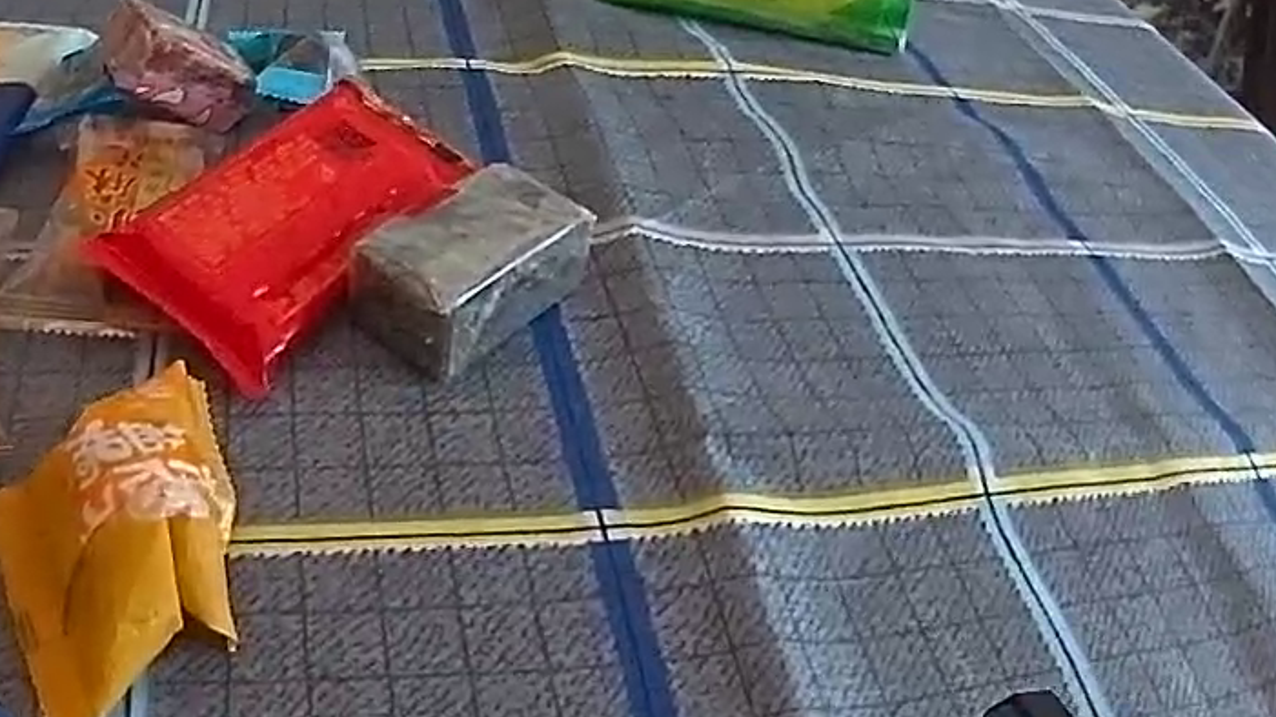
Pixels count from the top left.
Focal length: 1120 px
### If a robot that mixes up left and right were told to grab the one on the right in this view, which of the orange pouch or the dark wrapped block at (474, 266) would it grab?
the orange pouch

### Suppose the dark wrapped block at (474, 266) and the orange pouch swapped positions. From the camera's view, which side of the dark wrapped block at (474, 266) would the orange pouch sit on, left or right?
right

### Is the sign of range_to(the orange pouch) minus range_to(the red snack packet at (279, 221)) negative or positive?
negative

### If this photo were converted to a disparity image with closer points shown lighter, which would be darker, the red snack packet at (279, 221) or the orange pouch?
the red snack packet

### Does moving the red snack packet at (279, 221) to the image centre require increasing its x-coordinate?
yes

